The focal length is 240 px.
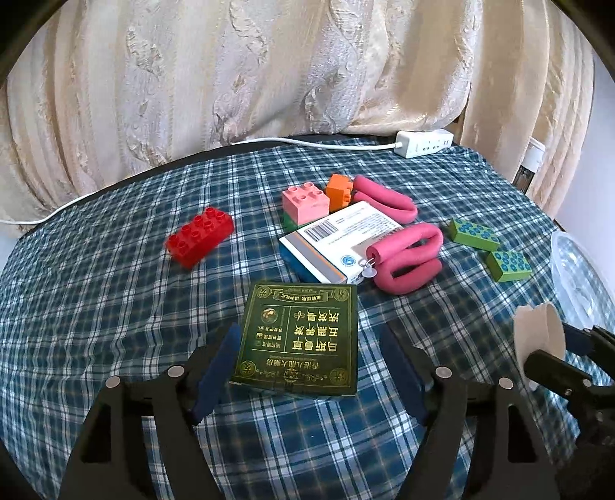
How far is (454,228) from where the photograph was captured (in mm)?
221

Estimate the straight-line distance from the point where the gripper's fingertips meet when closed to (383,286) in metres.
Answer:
0.070

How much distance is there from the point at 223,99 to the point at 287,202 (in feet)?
0.866

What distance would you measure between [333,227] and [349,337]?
0.110 m

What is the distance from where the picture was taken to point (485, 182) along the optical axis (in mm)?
337

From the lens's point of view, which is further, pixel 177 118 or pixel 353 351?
pixel 177 118

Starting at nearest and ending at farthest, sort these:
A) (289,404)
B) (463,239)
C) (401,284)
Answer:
(289,404)
(401,284)
(463,239)

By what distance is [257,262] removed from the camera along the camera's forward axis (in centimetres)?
19.9

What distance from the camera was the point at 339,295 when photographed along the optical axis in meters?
0.127

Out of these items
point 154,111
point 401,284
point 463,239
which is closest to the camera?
point 401,284

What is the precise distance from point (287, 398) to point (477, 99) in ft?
2.402

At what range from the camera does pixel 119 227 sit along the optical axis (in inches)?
9.29

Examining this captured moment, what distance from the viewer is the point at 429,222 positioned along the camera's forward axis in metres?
0.240

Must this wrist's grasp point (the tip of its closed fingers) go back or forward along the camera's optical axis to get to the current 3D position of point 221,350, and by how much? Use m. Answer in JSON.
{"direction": "back", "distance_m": 0.049}

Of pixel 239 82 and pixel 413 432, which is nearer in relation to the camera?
pixel 413 432

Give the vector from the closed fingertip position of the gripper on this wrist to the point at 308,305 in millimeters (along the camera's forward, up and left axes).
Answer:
(-6, 11, 0)

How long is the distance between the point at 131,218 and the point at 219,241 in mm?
161

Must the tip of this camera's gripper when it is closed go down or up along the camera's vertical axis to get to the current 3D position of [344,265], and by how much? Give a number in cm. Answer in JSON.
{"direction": "up", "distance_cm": 3.1}

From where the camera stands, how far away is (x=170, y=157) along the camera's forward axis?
1.174ft

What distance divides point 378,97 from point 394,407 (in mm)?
496

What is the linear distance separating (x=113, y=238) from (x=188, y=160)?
0.670ft

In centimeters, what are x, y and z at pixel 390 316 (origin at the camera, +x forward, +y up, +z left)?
(16.4, -4.2, -6.1)

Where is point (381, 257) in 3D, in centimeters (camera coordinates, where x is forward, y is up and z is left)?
(16.4, 0.2, -5.2)

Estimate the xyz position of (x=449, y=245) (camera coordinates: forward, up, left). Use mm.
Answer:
(218, 16, -149)

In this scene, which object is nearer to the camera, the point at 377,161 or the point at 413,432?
the point at 413,432

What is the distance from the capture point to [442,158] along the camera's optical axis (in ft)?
1.274

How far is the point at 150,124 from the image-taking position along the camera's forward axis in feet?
0.950
